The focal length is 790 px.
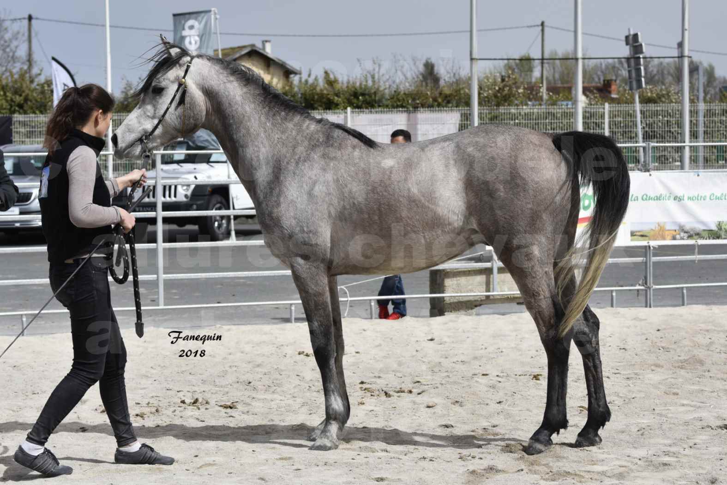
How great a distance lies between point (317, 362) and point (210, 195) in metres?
9.66

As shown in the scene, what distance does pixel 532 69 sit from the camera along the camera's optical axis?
40250 millimetres

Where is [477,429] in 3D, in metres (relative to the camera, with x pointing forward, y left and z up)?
(4.52, -0.65, -1.07)

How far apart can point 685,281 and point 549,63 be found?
48973 mm

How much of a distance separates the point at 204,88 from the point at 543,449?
2626 millimetres

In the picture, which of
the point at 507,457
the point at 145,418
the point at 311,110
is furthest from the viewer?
the point at 311,110

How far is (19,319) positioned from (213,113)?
4.61m

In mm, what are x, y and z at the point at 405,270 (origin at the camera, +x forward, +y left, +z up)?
(4336, -227, -155)

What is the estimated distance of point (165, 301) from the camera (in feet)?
29.7

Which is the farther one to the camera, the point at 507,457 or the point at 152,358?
the point at 152,358

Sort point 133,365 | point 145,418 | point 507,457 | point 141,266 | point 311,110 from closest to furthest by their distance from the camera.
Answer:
1. point 507,457
2. point 145,418
3. point 133,365
4. point 141,266
5. point 311,110

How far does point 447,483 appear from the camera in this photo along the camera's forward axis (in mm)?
3514

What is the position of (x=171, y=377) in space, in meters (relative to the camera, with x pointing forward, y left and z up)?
(5.76, 1.40, -0.98)

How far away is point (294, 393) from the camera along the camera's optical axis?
5.39 meters

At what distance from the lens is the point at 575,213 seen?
163 inches

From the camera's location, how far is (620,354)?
625 cm

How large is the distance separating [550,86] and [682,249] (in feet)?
124

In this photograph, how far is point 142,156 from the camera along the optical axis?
4.23 m

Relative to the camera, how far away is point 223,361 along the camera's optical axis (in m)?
6.18

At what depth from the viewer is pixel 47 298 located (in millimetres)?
9070

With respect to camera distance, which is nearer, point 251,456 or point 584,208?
point 251,456

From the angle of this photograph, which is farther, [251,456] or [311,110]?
[311,110]

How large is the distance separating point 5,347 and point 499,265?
15.7 feet
